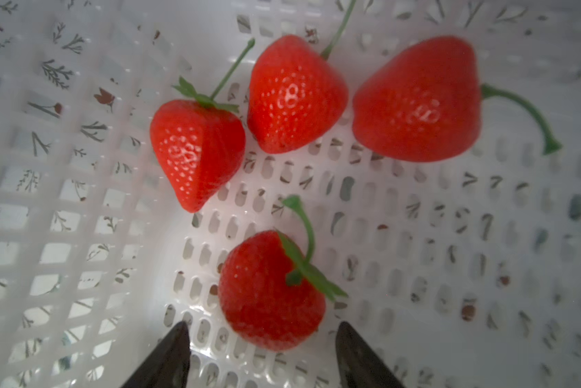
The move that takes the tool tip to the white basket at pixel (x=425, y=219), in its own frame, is 6.9 centimetres right, 3.7 centimetres up and 2.5 centimetres forward.
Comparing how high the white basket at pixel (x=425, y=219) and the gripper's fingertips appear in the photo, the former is higher.
